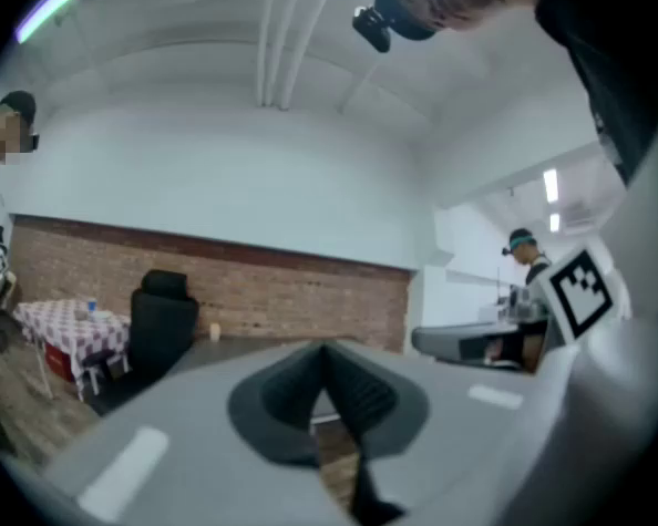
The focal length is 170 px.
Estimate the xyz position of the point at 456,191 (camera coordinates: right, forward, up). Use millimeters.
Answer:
(1284, 1369, 705)

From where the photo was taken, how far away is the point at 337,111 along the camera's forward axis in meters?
1.429

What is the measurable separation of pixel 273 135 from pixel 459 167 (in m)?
1.806

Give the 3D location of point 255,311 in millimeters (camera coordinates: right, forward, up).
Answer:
(-520, 1104, -351)

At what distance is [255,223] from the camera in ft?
3.391

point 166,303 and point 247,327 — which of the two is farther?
point 247,327

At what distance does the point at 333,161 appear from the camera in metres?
1.330

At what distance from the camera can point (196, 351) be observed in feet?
2.195

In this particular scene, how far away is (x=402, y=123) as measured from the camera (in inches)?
61.33

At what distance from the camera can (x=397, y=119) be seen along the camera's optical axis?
150.7 cm

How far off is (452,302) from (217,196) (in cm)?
289.4

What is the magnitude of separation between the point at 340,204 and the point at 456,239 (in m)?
1.815

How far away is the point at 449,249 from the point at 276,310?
1743 millimetres

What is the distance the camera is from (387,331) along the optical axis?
1.542 m

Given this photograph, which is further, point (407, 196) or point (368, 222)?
point (407, 196)

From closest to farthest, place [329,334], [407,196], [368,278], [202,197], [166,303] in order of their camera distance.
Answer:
1. [166,303]
2. [202,197]
3. [329,334]
4. [368,278]
5. [407,196]

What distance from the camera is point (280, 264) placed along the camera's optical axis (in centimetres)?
120.8

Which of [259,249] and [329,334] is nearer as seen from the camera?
[259,249]

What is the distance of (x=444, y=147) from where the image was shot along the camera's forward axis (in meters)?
1.456

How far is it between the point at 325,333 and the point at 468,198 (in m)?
1.873

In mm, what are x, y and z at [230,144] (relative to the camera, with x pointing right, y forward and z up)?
(-741, 988, 907)

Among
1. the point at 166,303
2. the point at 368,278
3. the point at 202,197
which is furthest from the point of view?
the point at 368,278

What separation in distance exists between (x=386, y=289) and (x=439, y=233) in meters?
0.779
